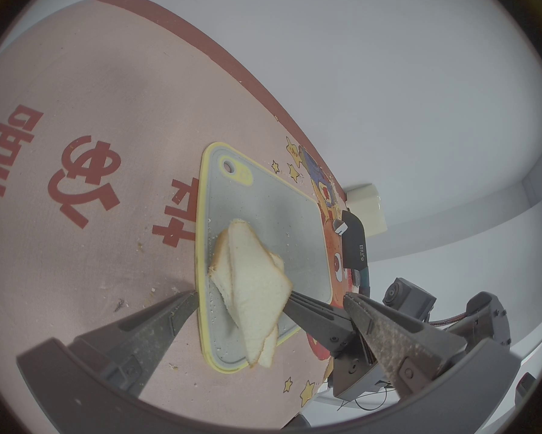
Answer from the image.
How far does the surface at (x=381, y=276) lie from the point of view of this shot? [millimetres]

1142

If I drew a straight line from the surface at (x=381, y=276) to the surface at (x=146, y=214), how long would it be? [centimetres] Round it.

157

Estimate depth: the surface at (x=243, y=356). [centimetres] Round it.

10

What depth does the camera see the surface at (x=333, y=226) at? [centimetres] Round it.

40

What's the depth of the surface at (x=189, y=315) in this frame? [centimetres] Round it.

8

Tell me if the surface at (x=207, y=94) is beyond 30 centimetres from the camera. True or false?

false

